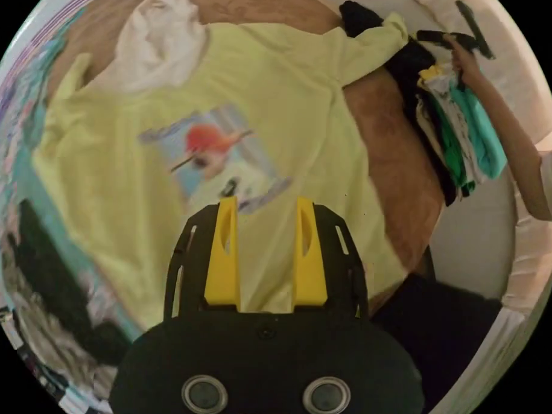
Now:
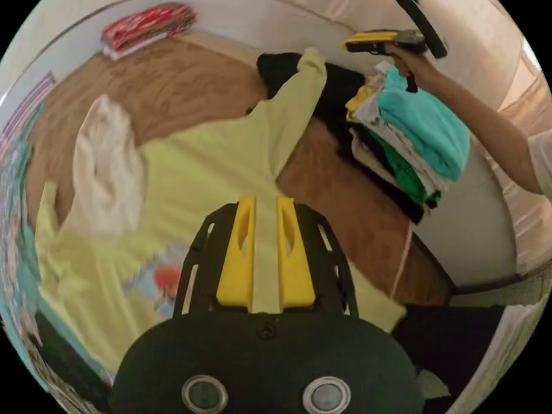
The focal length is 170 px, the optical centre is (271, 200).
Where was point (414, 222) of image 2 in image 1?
[445, 204]
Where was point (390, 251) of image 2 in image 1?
[424, 219]
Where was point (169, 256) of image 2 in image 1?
[215, 115]
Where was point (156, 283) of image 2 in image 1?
[186, 142]
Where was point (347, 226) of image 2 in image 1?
[398, 173]
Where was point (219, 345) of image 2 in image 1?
on the gripper
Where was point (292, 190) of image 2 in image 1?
[358, 115]
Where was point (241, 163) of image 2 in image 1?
[319, 66]
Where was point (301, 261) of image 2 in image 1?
moved
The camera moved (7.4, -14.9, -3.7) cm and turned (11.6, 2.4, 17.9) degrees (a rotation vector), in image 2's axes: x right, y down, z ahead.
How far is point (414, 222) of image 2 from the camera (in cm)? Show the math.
In image 1: (445, 204)
Lens distortion: too large to triangulate
Depth ≈ 43.8 cm
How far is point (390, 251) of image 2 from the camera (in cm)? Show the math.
In image 1: (424, 219)
Lens distortion: too large to triangulate
Depth ≈ 39.8 cm
